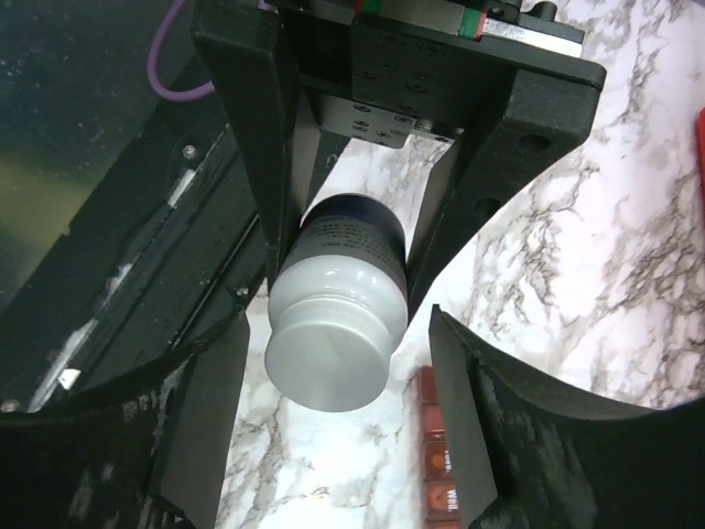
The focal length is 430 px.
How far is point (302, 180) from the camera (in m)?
0.167
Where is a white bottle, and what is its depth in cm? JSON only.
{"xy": [338, 313], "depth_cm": 12.7}
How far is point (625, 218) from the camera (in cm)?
41.1
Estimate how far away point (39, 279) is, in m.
0.340
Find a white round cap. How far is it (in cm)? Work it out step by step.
Location: (328, 349)
Edges: (270, 338), (388, 369)
Size in the image = √((388 - 270)² + (369 - 338)²) = 122 px
True size ≈ 3.6 cm
Depth = focal length · true size / size in the image = 430 · 3.6 / 122 = 12.7 cm
